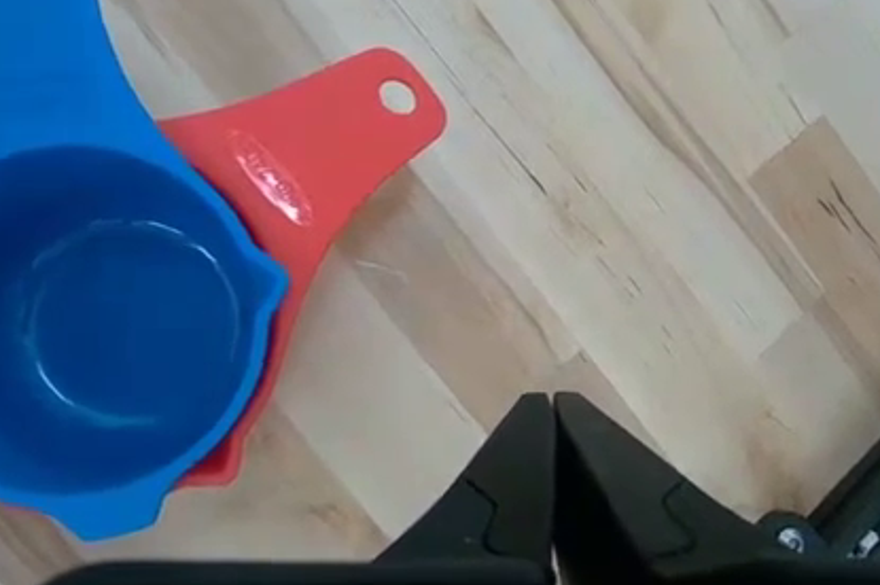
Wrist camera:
- Turn this photo 90° to the right: does the red cup @ [317, 134] end up above or below the glossy blue cup @ [62, 335]?
= below
- If a card slides sideways across the lens and the glossy blue cup @ [62, 335] is still visible after the red cup @ [317, 134] is hidden, which side did the card come from, left or right?
= right
